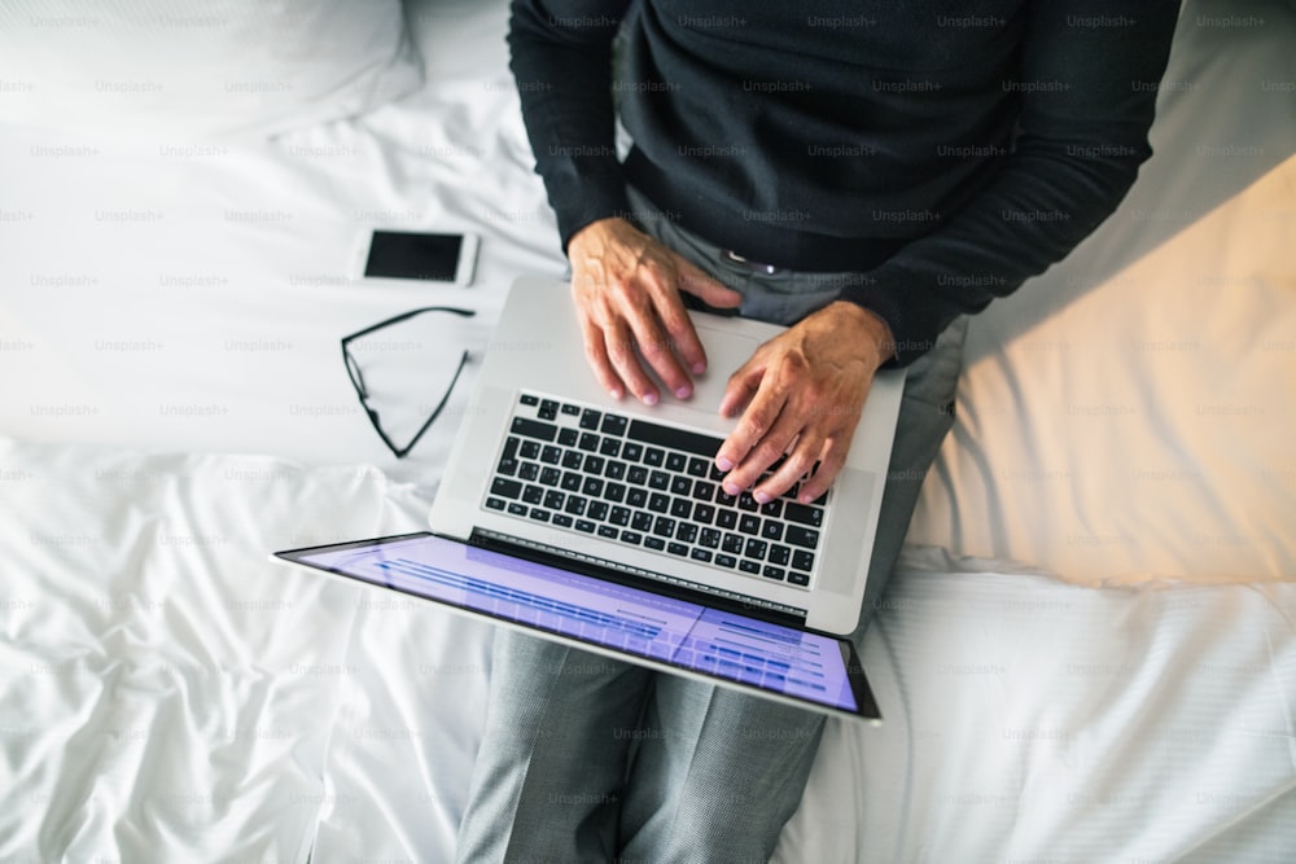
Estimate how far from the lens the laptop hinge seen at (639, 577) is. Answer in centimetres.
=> 68
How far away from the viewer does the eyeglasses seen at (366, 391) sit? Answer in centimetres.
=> 92
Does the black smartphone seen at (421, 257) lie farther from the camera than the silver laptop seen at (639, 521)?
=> yes
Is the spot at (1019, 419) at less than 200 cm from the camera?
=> yes
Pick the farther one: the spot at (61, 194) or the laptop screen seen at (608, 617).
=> spot at (61, 194)
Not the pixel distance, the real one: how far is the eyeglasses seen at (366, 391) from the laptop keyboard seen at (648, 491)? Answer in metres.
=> 0.38
